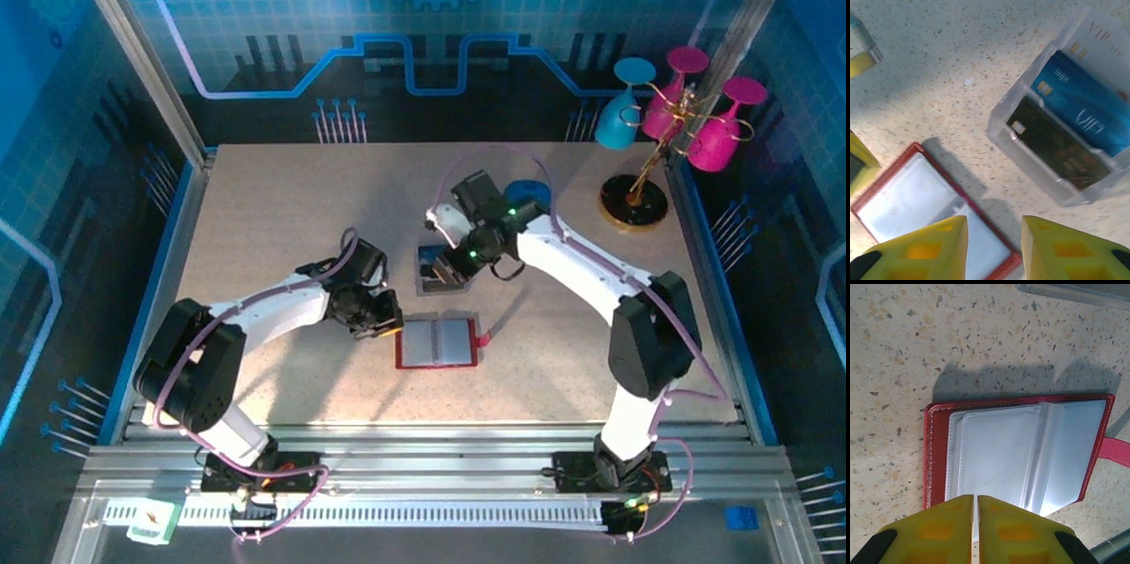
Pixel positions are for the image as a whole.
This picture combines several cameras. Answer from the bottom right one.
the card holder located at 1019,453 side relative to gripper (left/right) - Right.
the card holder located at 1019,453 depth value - 14 cm.
